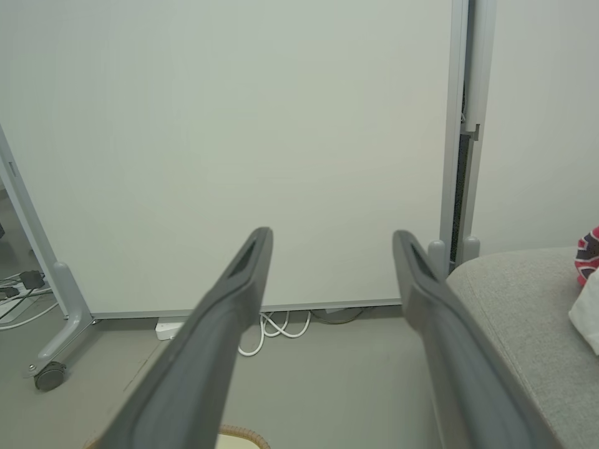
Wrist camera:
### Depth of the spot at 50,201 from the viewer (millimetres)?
768 millimetres

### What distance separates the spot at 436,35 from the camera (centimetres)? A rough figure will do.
52 centimetres

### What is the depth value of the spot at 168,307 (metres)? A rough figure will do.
0.86 metres

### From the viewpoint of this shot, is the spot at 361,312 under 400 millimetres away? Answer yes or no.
No

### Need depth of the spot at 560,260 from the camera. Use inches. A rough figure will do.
14 inches

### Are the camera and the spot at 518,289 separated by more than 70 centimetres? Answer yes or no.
No

